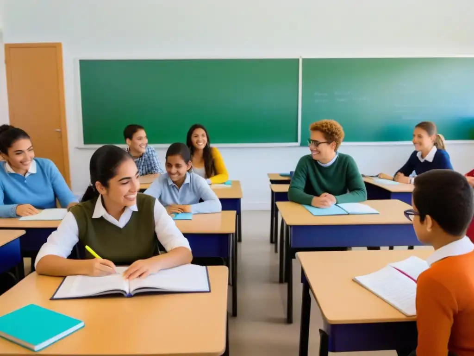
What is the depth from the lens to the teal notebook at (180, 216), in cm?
220.7
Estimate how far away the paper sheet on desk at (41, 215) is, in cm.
222.9
